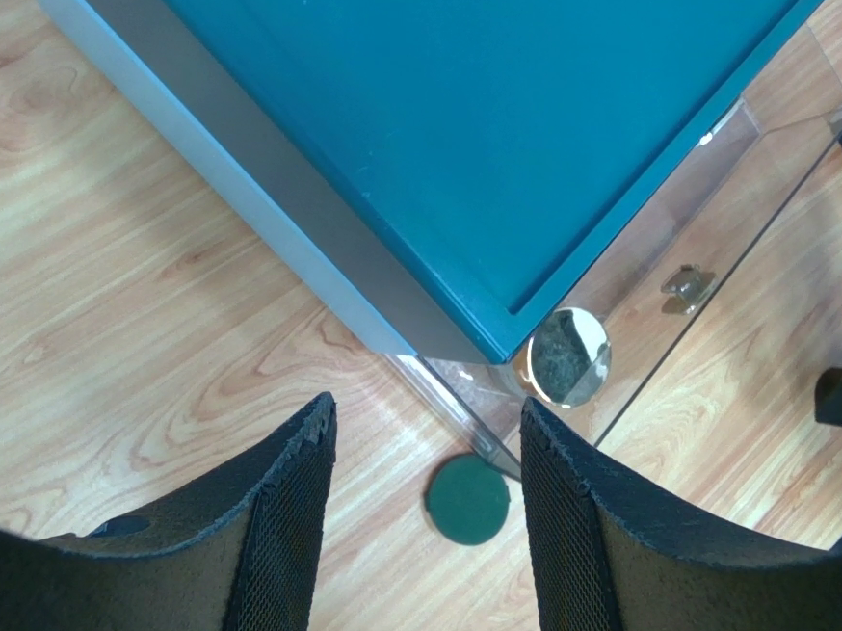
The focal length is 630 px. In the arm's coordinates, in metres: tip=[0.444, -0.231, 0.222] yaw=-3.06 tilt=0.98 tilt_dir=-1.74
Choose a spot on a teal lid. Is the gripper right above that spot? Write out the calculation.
Teal lid: at (495, 106)
Spot straight below the gripper: (301, 386)
Offset right in the picture ≈ 0.039 m
Offset up in the picture ≈ 0.097 m
Picture right, in the arm's axes = (cos(yaw), sin(yaw)) = (cos(-3.06), sin(-3.06)) = (-0.997, -0.082)
Picture up, in the arm's axes = (-sin(yaw), cos(yaw)) = (0.082, -0.997)
Move = offset right * picture right + offset up * picture up = 0.039 * (-0.997, -0.082) + 0.097 * (0.082, -0.997) = (-0.031, -0.100) m
Goal = tip + move = (0.444, -0.231) + (-0.031, -0.100) = (0.413, -0.331) m
Length of the move = sqrt((-0.031)^2 + (-0.100)^2) = 0.105 m
Lined up (within 0.02 m)? 0.105 >= 0.02, so no
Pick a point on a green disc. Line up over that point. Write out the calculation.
Green disc: at (465, 496)
Spot straight below the gripper: (301, 386)
Offset right in the picture ≈ 0.098 m
Offset up in the picture ≈ -0.066 m
Picture right, in the arm's axes = (cos(yaw), sin(yaw)) = (cos(-3.06), sin(-3.06)) = (-0.997, -0.082)
Picture up, in the arm's axes = (-sin(yaw), cos(yaw)) = (0.082, -0.997)
Move = offset right * picture right + offset up * picture up = 0.098 * (-0.997, -0.082) + (-0.066) * (0.082, -0.997) = (-0.103, 0.058) m
Goal = tip + move = (0.444, -0.231) + (-0.103, 0.058) = (0.341, -0.173) m
Length of the move = sqrt((-0.103)^2 + 0.058^2) = 0.118 m
Lined up to begin with (within 0.02 m)? 0.118 >= 0.02, so no
